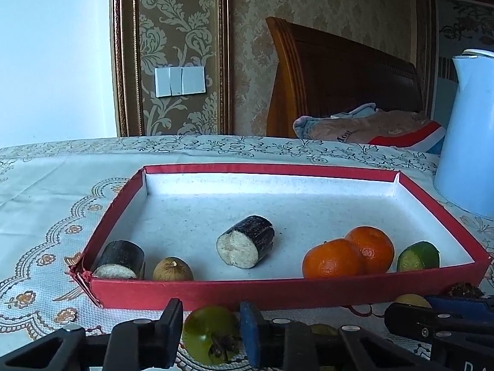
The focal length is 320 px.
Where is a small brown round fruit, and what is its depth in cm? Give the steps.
Position in the image: (170, 268)
Endpoints: (154, 269), (190, 269)
Span in pixels = 190 - 154 = 36 px
Real span ≈ 2.4 cm
Depth = focal length * real span / span in pixels = 320 * 2.4 / 36 = 21.3 cm
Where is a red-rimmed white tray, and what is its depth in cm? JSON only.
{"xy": [175, 210], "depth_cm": 32.3}
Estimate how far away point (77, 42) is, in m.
0.693
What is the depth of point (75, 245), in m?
0.272
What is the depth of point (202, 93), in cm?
94.6
